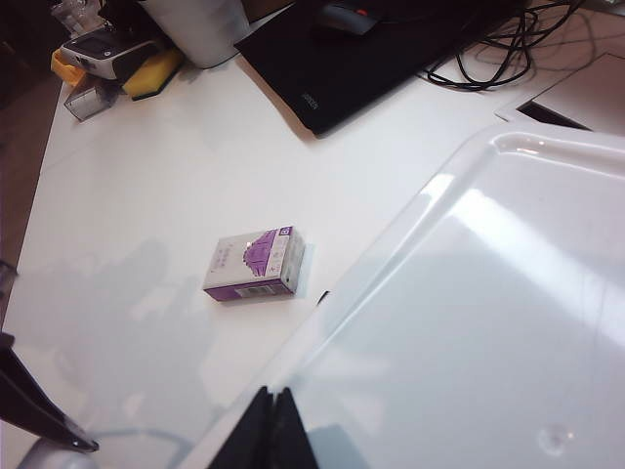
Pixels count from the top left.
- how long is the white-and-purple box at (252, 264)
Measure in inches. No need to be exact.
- 3 inches
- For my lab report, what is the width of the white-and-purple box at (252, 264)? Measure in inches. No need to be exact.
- 2 inches
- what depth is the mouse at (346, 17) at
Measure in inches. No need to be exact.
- 22 inches
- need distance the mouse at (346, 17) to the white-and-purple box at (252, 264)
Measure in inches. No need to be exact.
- 14 inches
